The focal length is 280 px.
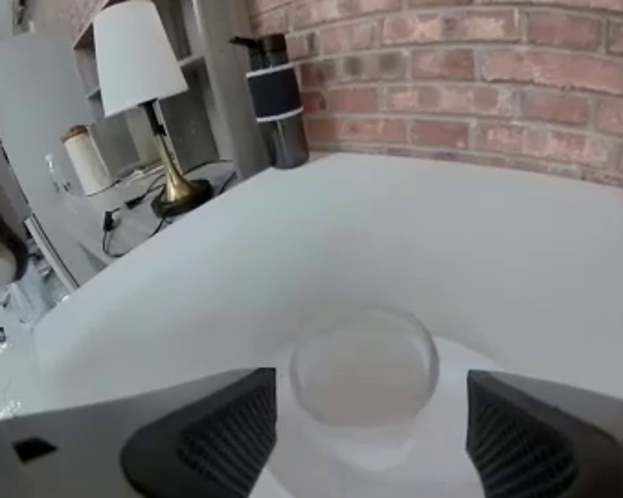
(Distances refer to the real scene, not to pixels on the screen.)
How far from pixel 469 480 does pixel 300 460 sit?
0.310 ft

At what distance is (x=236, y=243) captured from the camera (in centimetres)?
36.1

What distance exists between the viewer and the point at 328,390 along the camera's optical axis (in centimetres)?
17.5

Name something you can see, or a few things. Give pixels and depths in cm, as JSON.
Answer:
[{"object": "tabletop", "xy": [541, 252], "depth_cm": 22.7}, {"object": "cup", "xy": [362, 368], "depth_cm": 18.0}]

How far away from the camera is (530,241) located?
0.243 m

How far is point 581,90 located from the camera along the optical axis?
254 mm

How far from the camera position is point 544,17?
23.3cm

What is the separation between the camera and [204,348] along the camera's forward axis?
0.233 m

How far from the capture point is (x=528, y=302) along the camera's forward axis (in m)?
0.188

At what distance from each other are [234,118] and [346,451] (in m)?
0.606

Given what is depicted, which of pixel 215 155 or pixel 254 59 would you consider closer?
pixel 254 59

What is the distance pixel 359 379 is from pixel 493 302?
130 mm

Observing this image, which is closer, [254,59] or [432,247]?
[432,247]

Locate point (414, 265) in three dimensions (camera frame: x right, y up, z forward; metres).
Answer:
(0.100, -0.017, 0.258)

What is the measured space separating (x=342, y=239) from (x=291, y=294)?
95mm

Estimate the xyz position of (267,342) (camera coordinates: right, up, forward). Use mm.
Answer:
(-37, -76, 224)

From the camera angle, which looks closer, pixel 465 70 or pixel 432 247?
pixel 432 247

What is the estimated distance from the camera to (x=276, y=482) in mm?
135
